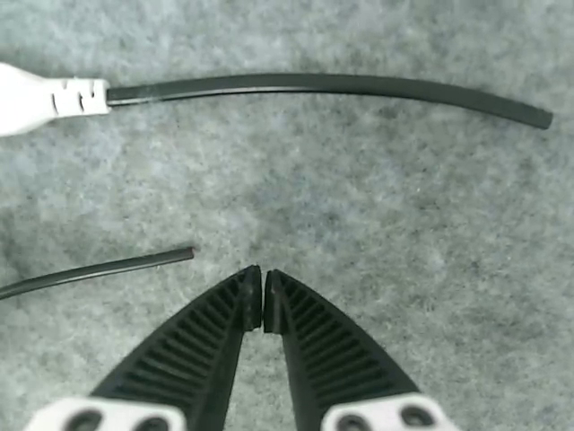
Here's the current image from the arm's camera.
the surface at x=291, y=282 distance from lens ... 5 in
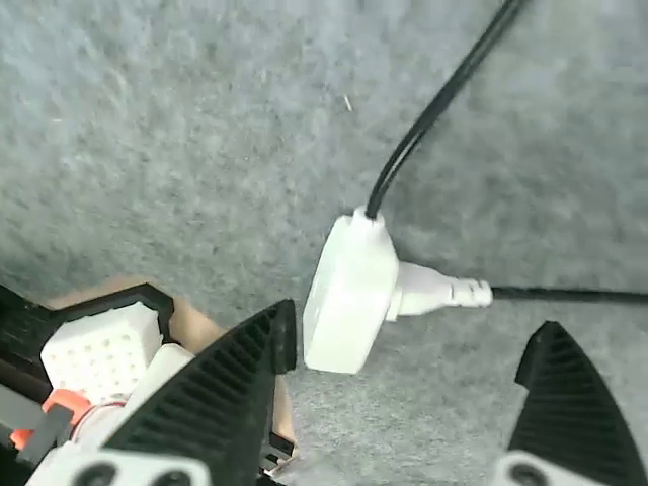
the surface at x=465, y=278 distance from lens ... 7 in
